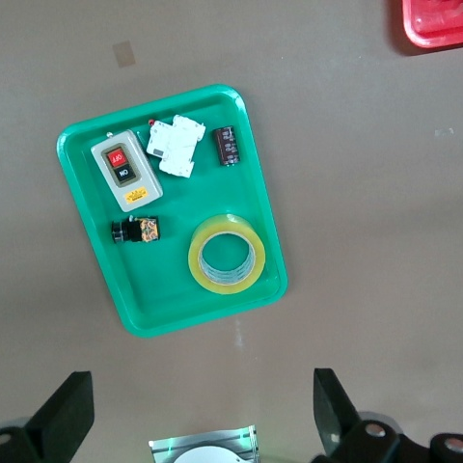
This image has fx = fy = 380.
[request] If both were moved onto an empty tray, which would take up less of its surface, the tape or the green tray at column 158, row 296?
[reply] The tape.
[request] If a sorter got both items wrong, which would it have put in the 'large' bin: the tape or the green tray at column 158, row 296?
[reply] The tape.
